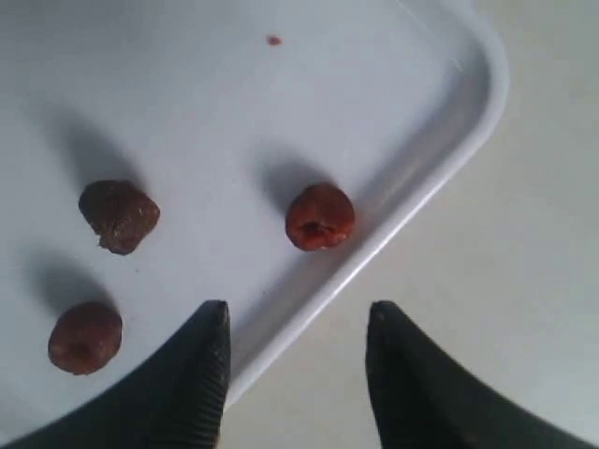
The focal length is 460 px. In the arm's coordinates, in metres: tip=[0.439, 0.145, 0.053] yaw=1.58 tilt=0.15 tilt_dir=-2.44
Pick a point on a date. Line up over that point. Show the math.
Date: at (321, 216)
Where the gripper would land: (315, 250)
Gap right in the picture ≈ 0.002 m
Gap up in the picture ≈ 0.018 m
Picture right, in the arm's axes = (cos(yaw), sin(yaw)) = (cos(1.58), sin(1.58)) = (-0.009, 1.000)
Picture up, in the arm's axes = (-sin(yaw), cos(yaw)) = (-1.000, -0.009)
Move = gap right × picture right + gap up × picture up = 0.002 × (-0.009, 1.000) + 0.018 × (-1.000, -0.009) = (-0.018, 0.002) m
Goal = tip + move = (0.439, 0.145) + (-0.018, 0.002) = (0.421, 0.147) m
Length of the move = √((-0.018)² + 0.002²) = 0.018 m
Lined up before moving (within 0.02 m)? 0.018 < 0.02, so yes
